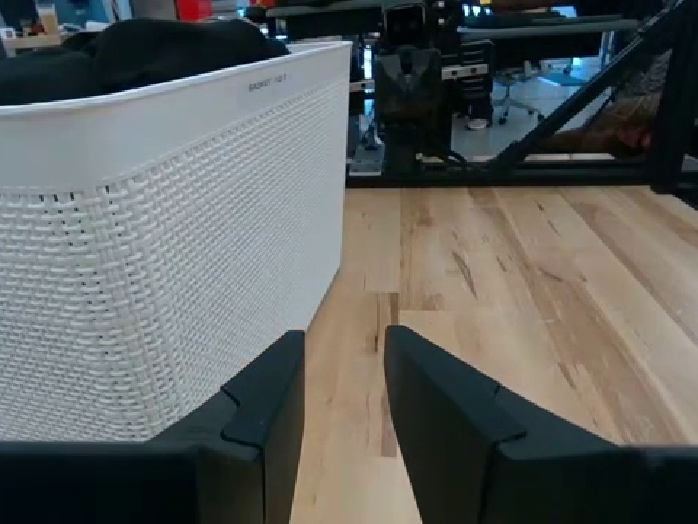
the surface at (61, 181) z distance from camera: 135 millimetres
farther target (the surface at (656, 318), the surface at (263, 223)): the surface at (656, 318)
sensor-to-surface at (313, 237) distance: 396 millimetres
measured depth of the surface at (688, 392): 342 millimetres
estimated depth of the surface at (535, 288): 472 millimetres
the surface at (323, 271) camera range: 451 millimetres
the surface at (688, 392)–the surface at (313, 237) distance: 291 millimetres
